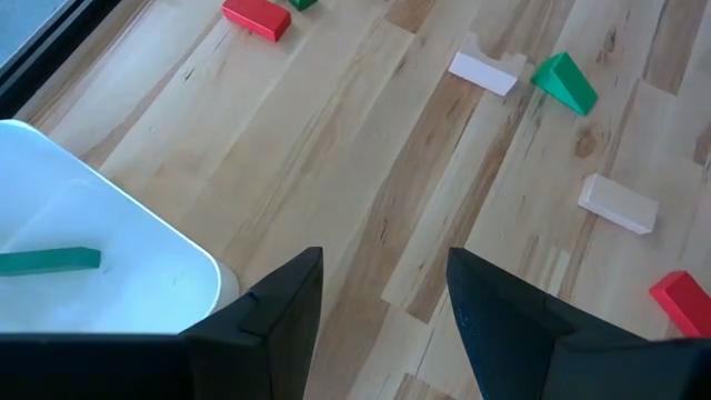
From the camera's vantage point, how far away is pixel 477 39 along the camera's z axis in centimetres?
37.0

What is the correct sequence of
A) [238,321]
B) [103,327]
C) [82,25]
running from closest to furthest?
[238,321] → [103,327] → [82,25]

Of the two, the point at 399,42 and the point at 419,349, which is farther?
the point at 399,42

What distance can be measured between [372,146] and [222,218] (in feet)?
0.481

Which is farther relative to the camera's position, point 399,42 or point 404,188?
point 399,42

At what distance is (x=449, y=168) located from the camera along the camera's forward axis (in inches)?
12.99

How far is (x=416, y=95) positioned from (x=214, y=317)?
32.1 cm

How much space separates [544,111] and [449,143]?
105 millimetres

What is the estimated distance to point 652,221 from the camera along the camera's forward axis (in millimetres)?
311

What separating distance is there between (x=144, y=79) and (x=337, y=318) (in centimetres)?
28.2

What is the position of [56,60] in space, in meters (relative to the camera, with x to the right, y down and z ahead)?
(-0.280, -0.132, 0.330)

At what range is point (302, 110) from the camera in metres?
0.337

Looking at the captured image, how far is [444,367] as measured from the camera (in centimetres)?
28.5

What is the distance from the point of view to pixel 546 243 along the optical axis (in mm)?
316

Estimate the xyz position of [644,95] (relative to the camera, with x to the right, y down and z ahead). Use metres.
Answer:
(0.293, -0.110, 0.363)

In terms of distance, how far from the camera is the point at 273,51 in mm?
352

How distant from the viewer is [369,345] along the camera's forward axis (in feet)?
0.938

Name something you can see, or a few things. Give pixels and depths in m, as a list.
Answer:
- green bar [47, 261]: 0.267 m
